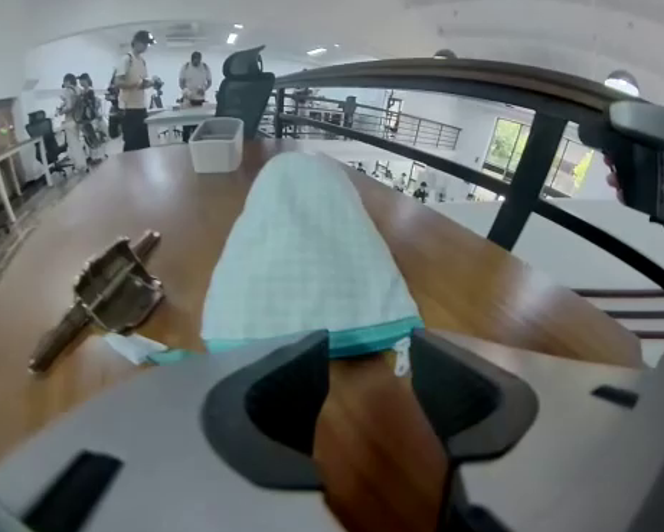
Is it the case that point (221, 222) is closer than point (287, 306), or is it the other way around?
point (287, 306)

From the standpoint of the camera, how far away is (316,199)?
17.4cm

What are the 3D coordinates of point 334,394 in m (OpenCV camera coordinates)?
(0.000, 0.074, 0.120)

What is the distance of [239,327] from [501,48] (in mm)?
6154

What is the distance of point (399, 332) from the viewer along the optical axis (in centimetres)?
13.1

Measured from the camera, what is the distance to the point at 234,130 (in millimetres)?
415

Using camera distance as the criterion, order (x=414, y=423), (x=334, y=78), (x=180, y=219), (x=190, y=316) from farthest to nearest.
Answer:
(x=334, y=78), (x=180, y=219), (x=190, y=316), (x=414, y=423)

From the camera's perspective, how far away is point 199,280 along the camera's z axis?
177mm

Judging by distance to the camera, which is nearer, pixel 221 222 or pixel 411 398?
pixel 411 398

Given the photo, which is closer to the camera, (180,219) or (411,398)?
(411,398)

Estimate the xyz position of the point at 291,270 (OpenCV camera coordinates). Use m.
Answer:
(-0.026, 0.003, 0.142)

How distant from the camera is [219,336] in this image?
0.396 feet

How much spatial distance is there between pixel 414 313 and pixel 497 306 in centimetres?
9.8

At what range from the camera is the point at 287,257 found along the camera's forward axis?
0.147 metres

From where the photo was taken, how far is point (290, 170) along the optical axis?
187mm

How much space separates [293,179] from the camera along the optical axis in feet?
0.597

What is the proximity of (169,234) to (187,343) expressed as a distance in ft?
0.488

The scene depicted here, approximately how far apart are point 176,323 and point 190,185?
281 millimetres

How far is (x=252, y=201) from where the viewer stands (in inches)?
7.28

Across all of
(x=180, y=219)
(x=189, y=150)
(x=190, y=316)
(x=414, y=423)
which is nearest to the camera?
(x=414, y=423)

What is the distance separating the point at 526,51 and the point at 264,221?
6.103m

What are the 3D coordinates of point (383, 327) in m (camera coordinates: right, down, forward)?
(0.031, 0.039, 0.131)

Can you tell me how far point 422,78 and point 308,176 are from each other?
43.3cm
